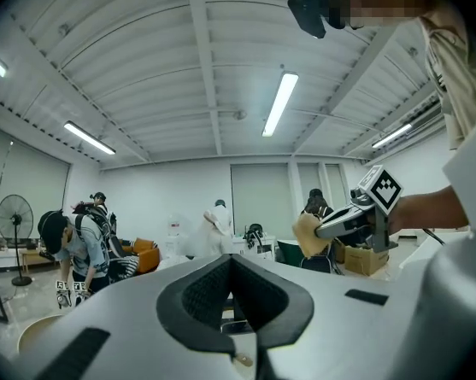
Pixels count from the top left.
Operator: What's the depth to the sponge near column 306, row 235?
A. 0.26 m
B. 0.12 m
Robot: A
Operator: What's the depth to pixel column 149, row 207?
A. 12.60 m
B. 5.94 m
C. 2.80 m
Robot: C
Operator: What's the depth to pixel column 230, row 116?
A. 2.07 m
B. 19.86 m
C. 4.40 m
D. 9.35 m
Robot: A
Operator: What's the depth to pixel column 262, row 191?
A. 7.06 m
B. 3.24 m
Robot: B
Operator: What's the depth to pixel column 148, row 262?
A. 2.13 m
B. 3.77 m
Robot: A
